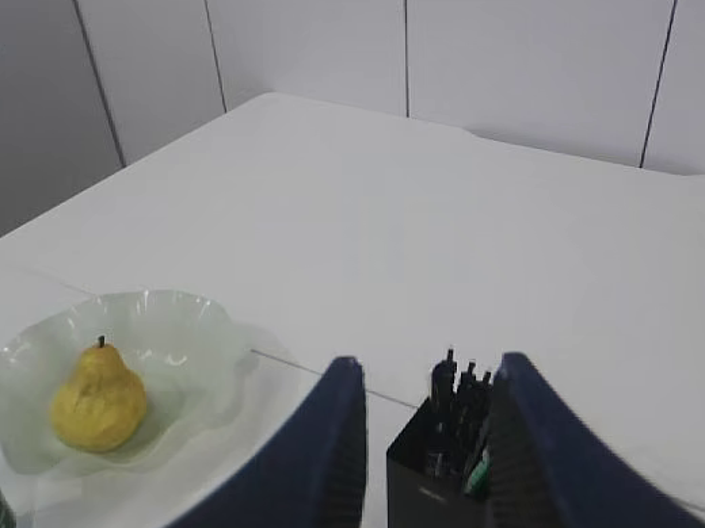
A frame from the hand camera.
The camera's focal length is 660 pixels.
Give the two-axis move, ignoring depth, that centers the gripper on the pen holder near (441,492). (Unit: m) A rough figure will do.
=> right 0.01; down 0.25
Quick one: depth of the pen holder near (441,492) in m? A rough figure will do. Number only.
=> 0.43
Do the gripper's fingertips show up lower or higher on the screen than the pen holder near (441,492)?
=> higher
